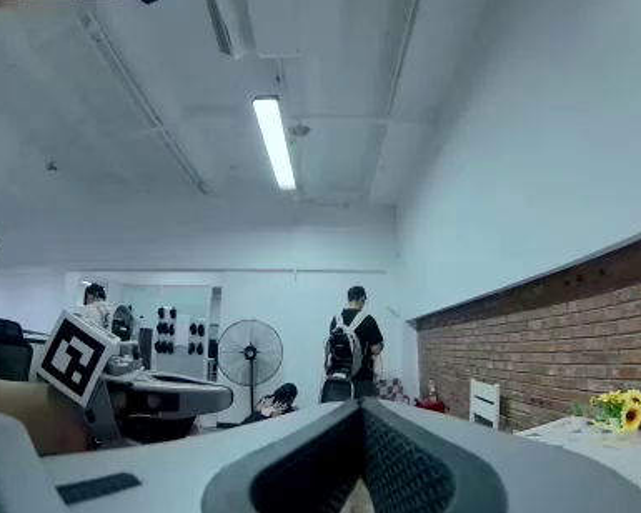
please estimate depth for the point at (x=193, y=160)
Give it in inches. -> 125.4
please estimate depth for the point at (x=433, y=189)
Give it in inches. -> 85.4
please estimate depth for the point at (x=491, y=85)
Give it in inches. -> 46.0
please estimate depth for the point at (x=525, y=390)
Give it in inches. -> 38.6
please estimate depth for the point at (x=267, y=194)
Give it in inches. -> 148.1
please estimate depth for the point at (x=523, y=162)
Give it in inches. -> 38.2
